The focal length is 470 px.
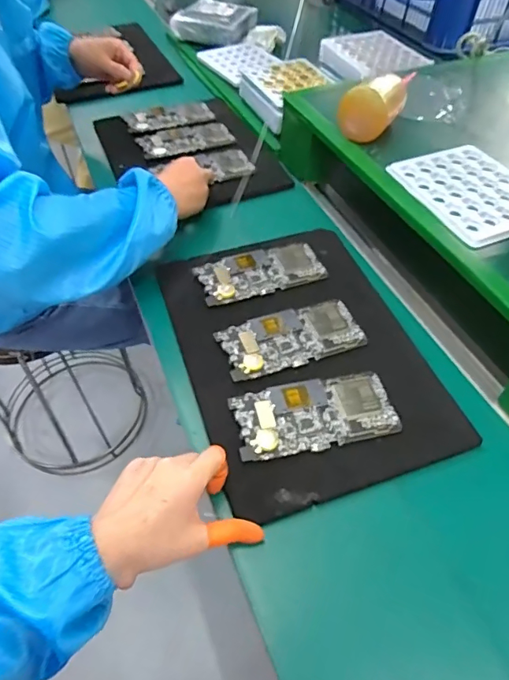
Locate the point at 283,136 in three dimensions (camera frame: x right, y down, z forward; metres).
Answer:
(0.045, -0.322, 0.737)

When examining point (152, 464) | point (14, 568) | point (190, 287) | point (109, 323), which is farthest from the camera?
point (109, 323)

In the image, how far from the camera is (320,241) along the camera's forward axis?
0.625m

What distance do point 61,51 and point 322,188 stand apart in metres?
0.449

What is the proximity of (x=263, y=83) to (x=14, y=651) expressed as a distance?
2.679 ft

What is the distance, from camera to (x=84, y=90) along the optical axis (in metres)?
0.845

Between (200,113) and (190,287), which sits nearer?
(190,287)

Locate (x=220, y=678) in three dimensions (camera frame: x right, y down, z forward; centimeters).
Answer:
(-6.9, 68.2, 93.9)

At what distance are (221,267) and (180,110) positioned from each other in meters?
0.416

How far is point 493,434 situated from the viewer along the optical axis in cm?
45.0

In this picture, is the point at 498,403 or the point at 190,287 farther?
the point at 190,287

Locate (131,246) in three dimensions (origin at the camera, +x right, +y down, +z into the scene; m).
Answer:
(-0.133, -0.101, 0.506)

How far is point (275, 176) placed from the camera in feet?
2.359

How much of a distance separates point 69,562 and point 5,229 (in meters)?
0.287

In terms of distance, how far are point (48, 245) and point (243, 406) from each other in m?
0.238

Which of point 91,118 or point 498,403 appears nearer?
point 498,403

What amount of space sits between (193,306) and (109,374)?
39.62 inches

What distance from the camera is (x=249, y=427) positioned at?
44.2 centimetres

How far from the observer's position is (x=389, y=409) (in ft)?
1.504

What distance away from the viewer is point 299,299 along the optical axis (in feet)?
1.815

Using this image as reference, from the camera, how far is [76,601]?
1.022 ft

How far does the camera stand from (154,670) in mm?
974

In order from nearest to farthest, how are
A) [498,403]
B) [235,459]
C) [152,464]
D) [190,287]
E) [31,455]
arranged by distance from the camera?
[152,464]
[235,459]
[498,403]
[190,287]
[31,455]
